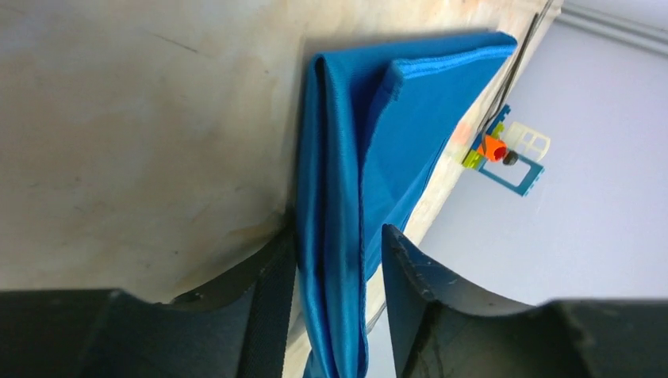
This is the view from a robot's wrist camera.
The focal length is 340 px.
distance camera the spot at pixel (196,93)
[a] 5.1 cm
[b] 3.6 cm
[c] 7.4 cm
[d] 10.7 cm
[c]

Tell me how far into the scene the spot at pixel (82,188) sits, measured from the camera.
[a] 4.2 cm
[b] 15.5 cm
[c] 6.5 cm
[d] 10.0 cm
[c]

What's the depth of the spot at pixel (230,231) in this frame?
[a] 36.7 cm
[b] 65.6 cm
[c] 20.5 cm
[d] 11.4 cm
[d]

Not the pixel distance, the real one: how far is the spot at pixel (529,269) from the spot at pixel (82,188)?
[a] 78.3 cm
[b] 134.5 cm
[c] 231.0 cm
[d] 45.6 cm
[a]

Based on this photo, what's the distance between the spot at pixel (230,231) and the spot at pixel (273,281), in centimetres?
3.4 cm

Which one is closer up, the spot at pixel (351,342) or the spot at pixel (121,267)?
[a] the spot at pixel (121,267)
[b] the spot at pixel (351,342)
[a]

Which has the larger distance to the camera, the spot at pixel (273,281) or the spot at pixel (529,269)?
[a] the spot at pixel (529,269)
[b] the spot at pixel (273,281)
[a]

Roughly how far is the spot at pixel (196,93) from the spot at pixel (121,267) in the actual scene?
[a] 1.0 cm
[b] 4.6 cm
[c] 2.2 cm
[b]

